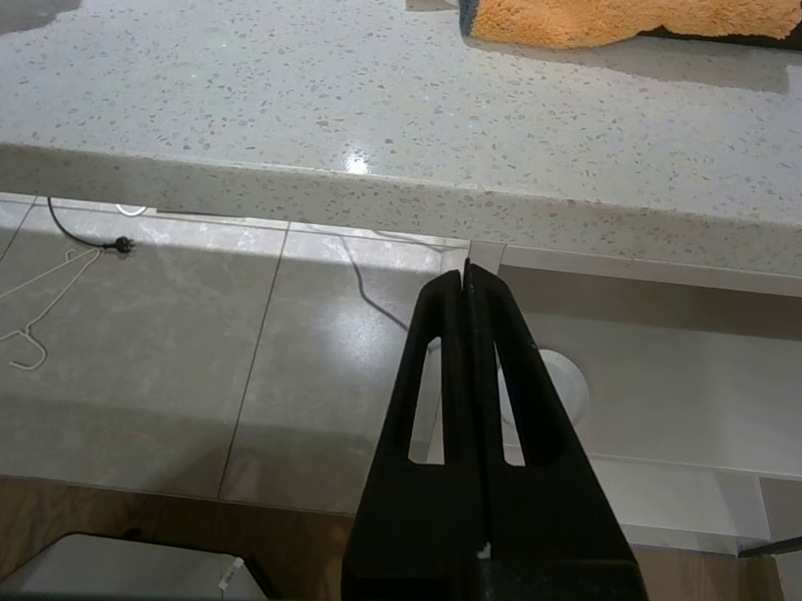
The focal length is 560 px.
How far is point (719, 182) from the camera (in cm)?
26.3
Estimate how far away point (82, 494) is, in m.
1.018
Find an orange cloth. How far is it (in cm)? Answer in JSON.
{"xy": [556, 21], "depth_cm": 29.1}
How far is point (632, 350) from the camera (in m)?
0.594
